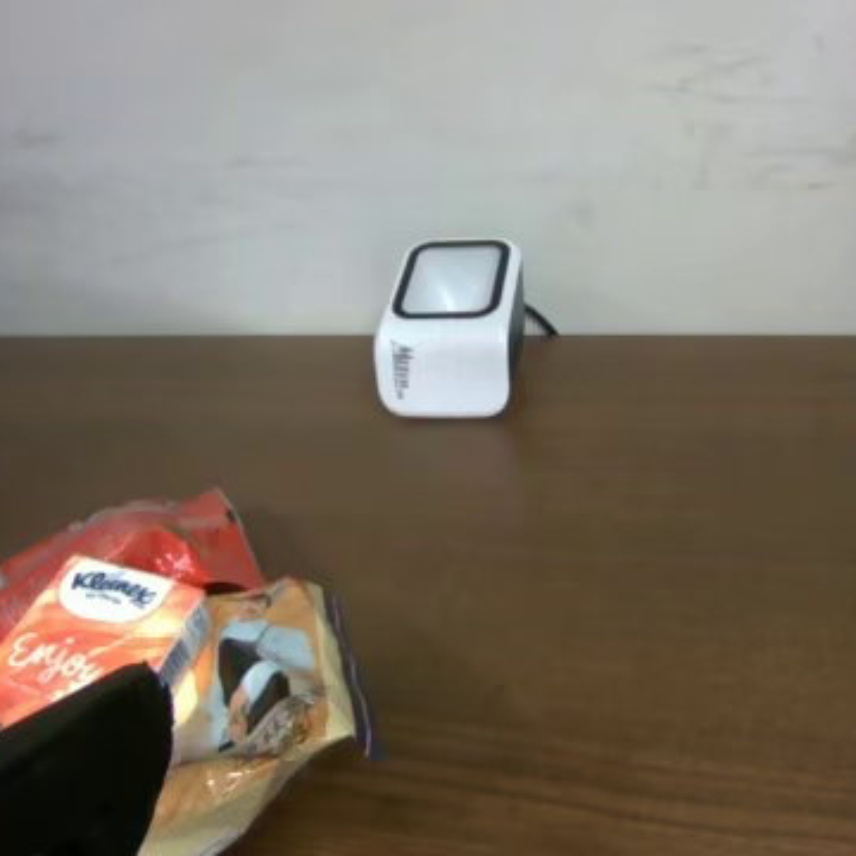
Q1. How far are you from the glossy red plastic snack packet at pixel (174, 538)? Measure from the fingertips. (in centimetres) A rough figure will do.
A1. 29 centimetres

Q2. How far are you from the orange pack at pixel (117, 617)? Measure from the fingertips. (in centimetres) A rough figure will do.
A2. 22 centimetres

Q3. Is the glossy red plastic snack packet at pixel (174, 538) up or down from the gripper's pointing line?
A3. down

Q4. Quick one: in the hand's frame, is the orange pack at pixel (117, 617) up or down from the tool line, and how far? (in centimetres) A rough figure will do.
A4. 10 centimetres down

